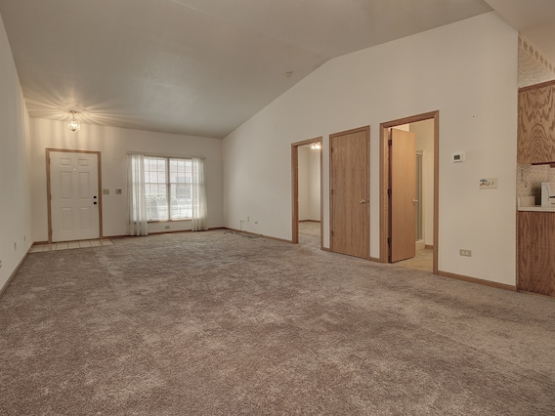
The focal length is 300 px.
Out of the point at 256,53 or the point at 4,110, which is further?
the point at 256,53

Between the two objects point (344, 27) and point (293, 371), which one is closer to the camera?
point (293, 371)

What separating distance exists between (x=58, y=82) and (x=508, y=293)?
736 centimetres

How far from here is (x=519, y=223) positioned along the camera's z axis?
3.36 metres

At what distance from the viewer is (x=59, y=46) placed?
419 centimetres

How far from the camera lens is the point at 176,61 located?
483cm

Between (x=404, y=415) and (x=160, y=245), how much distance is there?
5.84m

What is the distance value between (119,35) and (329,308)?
4.45m

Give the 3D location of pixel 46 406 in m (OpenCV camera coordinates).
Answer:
(-1.18, 1.02, 1.48)

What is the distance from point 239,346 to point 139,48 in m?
4.45

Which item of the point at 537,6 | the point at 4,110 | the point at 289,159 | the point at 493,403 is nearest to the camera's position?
the point at 493,403

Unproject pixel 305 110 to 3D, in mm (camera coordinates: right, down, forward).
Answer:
(558, -1963, 6036)

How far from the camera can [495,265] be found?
11.5 ft

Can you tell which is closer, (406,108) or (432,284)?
(432,284)

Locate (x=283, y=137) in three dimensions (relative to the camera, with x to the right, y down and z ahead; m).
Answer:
(0.14, -1.56, 6.59)

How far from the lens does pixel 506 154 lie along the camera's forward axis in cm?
342

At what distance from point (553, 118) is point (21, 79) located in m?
7.64

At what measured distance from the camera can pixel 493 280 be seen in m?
3.53

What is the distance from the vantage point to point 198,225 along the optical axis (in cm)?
872

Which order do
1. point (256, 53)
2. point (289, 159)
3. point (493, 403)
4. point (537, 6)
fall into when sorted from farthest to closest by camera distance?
point (289, 159)
point (256, 53)
point (537, 6)
point (493, 403)

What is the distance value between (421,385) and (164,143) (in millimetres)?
8198

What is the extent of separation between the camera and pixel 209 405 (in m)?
1.51

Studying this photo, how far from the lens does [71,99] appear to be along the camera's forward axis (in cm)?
581
